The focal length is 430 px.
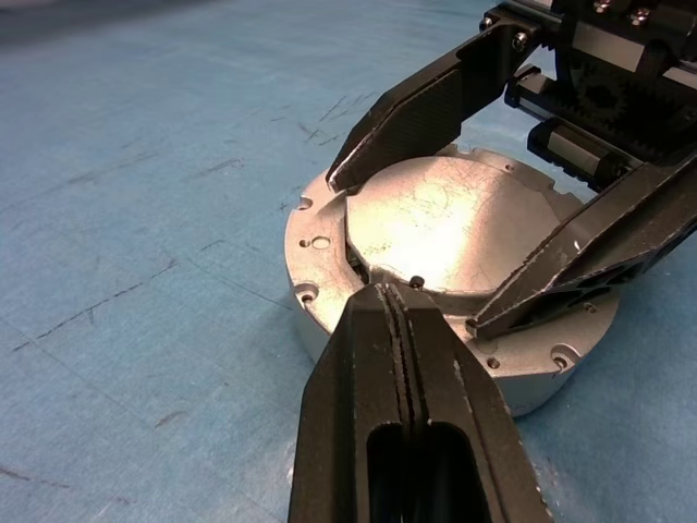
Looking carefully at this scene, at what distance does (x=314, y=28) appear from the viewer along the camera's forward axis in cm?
44.0

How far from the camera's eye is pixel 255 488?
0.107 m

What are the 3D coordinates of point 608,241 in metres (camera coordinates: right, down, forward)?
(0.056, -0.006, 0.093)

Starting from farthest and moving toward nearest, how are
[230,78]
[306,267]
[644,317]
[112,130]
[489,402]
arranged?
[230,78] → [112,130] → [644,317] → [306,267] → [489,402]

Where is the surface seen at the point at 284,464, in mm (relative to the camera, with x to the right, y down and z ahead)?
(-17, 51, 111)

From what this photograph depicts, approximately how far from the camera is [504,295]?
94 mm

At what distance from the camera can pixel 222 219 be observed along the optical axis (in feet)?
0.620

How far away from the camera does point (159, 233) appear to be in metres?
0.181

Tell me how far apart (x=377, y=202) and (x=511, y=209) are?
0.129ft

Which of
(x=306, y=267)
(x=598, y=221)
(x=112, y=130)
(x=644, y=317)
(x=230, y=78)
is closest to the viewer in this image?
(x=598, y=221)

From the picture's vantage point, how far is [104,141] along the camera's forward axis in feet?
0.806

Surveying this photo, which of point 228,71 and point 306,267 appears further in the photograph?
point 228,71

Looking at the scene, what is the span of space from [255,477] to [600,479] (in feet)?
0.293

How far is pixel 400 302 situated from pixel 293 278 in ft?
0.120

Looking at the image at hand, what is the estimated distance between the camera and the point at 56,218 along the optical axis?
0.619 feet

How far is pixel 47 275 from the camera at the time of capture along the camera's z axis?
0.529 feet

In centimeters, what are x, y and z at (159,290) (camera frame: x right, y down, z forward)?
(-7.0, 0.8, 15.6)

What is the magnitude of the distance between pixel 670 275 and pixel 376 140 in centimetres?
13.1

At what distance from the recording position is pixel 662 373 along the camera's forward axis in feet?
0.442

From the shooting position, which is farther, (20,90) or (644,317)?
(20,90)

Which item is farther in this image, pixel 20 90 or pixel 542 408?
pixel 20 90

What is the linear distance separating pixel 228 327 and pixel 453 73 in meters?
0.109

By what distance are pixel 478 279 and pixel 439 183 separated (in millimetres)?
37
